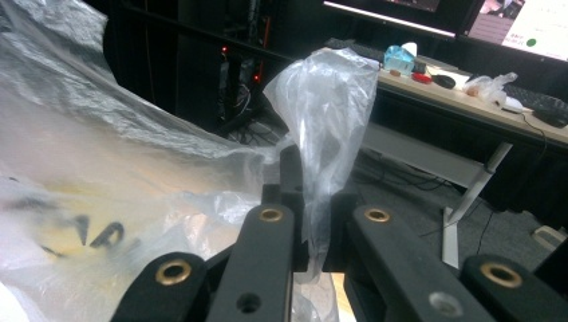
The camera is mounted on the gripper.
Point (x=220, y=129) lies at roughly 1.77 m from the camera.
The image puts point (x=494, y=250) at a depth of 1.46 m.
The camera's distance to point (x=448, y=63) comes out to 1.29 m.
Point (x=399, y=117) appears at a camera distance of 1.48 m.
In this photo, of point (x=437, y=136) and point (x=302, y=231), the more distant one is point (x=437, y=136).
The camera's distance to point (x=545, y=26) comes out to 1.03 m.
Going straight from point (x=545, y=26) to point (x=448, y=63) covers 0.33 m.
